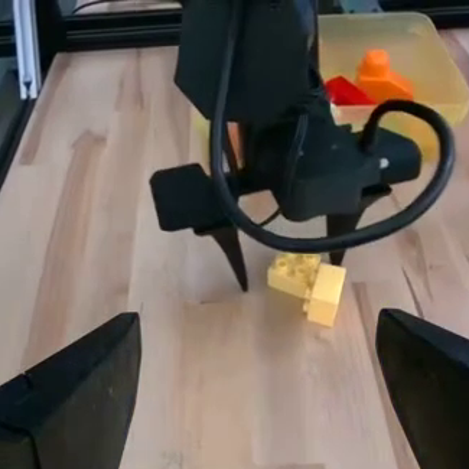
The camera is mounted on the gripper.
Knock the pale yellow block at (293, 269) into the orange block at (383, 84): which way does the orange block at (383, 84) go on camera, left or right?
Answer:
Right
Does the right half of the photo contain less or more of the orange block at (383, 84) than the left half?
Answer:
More
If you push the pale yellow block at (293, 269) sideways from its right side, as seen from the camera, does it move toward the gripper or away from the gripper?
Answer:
Toward the gripper
